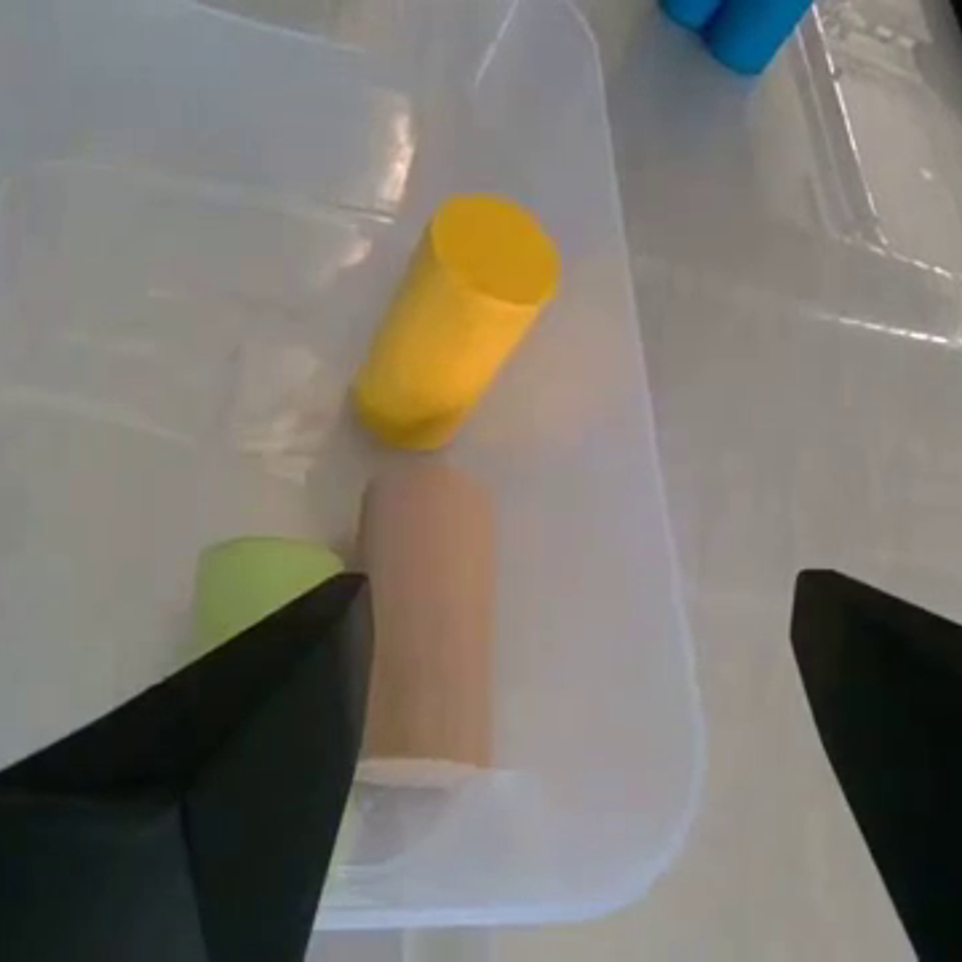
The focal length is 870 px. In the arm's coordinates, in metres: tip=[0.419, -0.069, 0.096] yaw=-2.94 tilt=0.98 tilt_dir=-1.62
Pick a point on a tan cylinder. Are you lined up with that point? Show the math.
Tan cylinder: at (426, 621)
Spot straight below the gripper: (431, 759)
Error right in the image ≈ -0.003 m
Error up in the image ≈ 0.027 m
Image right, in the arm's axes = (cos(yaw), sin(yaw)) = (cos(-2.94), sin(-2.94)) = (-0.980, -0.200)
Image up, in the arm's axes = (-sin(yaw), cos(yaw)) = (0.200, -0.980)
Move = error right × image right + error up × image up = -0.003 × (-0.980, -0.200) + 0.027 × (0.200, -0.980) = (0.008, -0.026) m
New position = tip + move = (0.419, -0.069) + (0.008, -0.026) = (0.427, -0.095) m
Distance to move = √(0.008² + (-0.026)²) = 0.027 m
Lined up (within 0.02 m)? 0.027 ≥ 0.02, so no
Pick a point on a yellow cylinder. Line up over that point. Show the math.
Yellow cylinder: at (452, 319)
Spot straight below the gripper: (431, 759)
Error right in the image ≈ -0.007 m (measured parallel to the ground, though from here the point appears right of the landing spot)
Error up in the image ≈ 0.083 m
Image right, in the arm's axes = (cos(yaw), sin(yaw)) = (cos(-2.94), sin(-2.94)) = (-0.980, -0.200)
Image up, in the arm's axes = (-sin(yaw), cos(yaw)) = (0.200, -0.980)
Move = error right × image right + error up × image up = -0.007 × (-0.980, -0.200) + 0.083 × (0.200, -0.980) = (0.023, -0.080) m
New position = tip + move = (0.419, -0.069) + (0.023, -0.080) = (0.442, -0.149) m
Distance to move = √(0.023² + (-0.080)²) = 0.083 m
Already lined up (within 0.02 m)? 0.083 ≥ 0.02, so no
